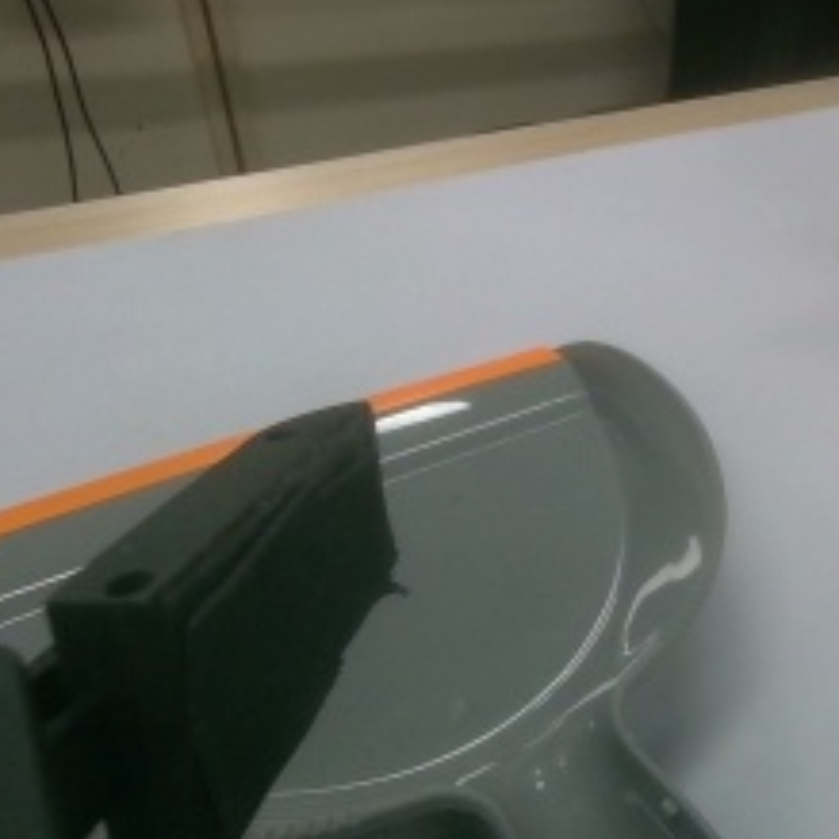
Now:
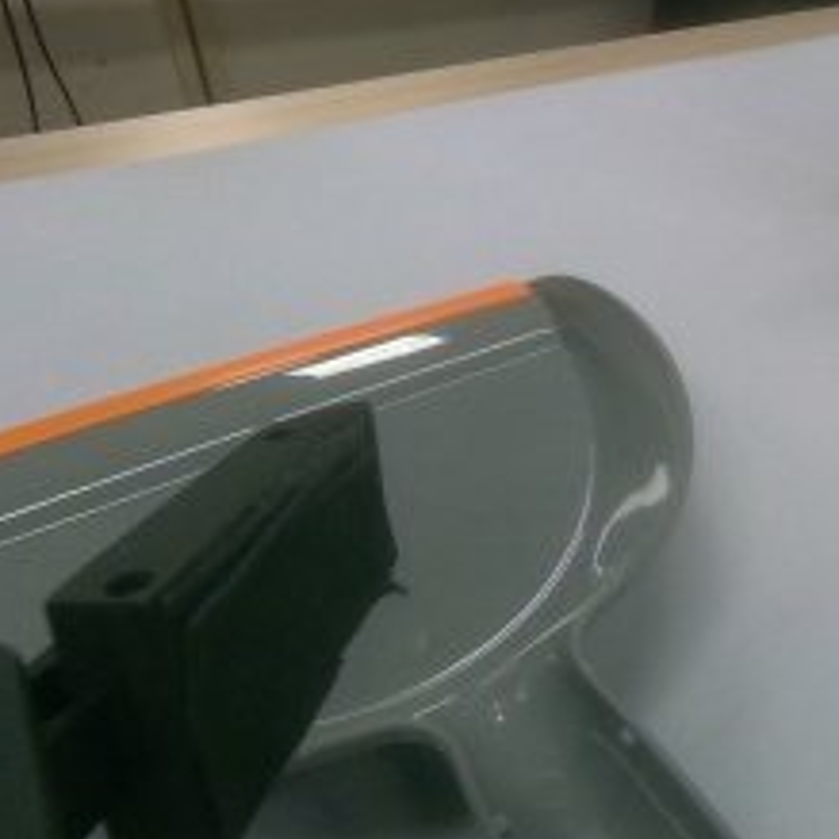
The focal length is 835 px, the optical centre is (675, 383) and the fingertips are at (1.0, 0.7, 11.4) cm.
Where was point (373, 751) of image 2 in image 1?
[418, 819]
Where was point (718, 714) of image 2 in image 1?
[755, 784]
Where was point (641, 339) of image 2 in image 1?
[671, 405]
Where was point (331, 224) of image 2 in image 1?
[364, 291]
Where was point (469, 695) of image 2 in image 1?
[509, 761]
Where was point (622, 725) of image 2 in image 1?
[663, 795]
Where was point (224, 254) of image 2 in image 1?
[261, 322]
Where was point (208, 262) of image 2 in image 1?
[247, 329]
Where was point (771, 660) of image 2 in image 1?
[806, 729]
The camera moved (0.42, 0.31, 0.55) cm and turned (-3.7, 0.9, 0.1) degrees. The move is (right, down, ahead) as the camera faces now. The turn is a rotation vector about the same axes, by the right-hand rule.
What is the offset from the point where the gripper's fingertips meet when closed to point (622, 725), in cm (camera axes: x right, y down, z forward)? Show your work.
In image 1: (663, 795)
Lens distortion: small
Corrected for the turn = (663, 795) rotated by (3.7, -0.9, -0.1) degrees = (651, 730)
Parallax in x = 651 − 622 = 29 px
Pixels from centre = 651 − 675 = -24 px
Depth = (focal length × move right − pixels from centre × move ahead) / parallax = (835 × 0.42 − (-24) × 0.55) / 29 = (350.7 − (-13.2)) / 29 = 363.9 / 29 = 12.5 cm
Right of the camera = (x − centre x) × depth / focal length = (622 − 675) × 12.5 / 835 = -0.8 cm
Down from the camera = (y − centre y) × depth / focal length = (725 − 383) × 12.5 / 835 = 5.1 cm
Offset = (right, down, depth) − fingertips = (-0.8, 5.1, 12.5) − (1.0, 0.7, 11.4) = (-1.8, 4.4, 1.1) cm
Between the fingers? no
